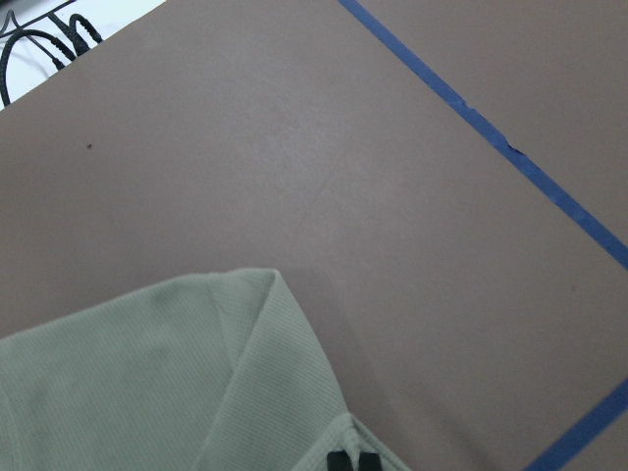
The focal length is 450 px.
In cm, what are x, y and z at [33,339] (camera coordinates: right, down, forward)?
(-17.3, 6.4, 27.8)

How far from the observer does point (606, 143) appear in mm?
273

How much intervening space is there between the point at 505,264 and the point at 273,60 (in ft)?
0.699

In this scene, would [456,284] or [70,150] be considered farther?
[70,150]

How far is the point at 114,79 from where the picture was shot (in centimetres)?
34.4

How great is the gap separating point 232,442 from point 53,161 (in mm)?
233

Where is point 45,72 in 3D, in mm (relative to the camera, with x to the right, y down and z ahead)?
(-288, -173, 483)

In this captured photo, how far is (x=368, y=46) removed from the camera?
0.323m

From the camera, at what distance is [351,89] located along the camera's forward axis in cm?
31.2

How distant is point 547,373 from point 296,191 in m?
0.174

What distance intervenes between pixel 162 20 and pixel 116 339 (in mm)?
249

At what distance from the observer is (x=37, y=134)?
335 millimetres

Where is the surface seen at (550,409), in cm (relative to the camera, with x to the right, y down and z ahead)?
(11.9, 8.8, 22.8)

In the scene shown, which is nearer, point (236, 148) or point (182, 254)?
point (182, 254)

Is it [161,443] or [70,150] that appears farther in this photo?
[70,150]

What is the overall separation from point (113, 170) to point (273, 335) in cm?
16.8

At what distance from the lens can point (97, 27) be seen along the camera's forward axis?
1.615ft

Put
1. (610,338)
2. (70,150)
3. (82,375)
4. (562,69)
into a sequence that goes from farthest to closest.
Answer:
(70,150)
(562,69)
(82,375)
(610,338)

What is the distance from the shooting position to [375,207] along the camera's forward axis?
0.916ft

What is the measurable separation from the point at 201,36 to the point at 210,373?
25.0 cm

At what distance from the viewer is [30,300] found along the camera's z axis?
288 millimetres

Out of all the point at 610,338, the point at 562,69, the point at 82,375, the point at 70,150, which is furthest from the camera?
the point at 70,150

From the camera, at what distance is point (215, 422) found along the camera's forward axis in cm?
24.3
